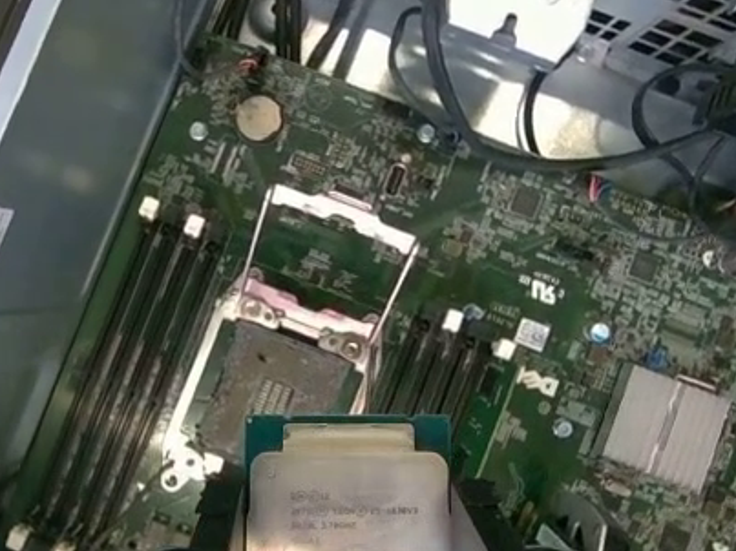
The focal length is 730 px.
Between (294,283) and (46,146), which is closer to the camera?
(46,146)

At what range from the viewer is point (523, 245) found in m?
0.323

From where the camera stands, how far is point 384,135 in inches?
12.58

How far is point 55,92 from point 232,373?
0.154 metres

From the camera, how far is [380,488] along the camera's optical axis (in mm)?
156

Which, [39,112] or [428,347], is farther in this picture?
[428,347]

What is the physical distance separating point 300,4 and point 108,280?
0.153 meters

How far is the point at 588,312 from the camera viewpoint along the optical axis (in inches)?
12.79

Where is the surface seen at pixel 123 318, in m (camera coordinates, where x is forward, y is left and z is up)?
(0.310, 0.106, -0.019)

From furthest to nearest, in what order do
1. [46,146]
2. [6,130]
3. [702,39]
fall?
1. [702,39]
2. [46,146]
3. [6,130]

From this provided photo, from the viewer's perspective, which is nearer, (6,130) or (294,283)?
(6,130)

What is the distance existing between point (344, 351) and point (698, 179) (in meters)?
0.169

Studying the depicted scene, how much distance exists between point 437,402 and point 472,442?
0.023 metres

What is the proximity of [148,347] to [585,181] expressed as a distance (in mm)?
203

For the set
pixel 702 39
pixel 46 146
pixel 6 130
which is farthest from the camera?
pixel 702 39

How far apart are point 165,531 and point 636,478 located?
0.666 ft

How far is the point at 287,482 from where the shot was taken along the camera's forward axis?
0.156 metres

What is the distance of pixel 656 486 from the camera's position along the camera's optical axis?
32.6cm

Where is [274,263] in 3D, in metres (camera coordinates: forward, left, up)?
(0.316, 0.041, 0.005)

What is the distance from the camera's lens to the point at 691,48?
12.32 inches

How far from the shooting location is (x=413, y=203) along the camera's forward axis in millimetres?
320

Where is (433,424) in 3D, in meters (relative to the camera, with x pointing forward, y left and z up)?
(0.169, -0.015, -0.034)

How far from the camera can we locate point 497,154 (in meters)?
0.310
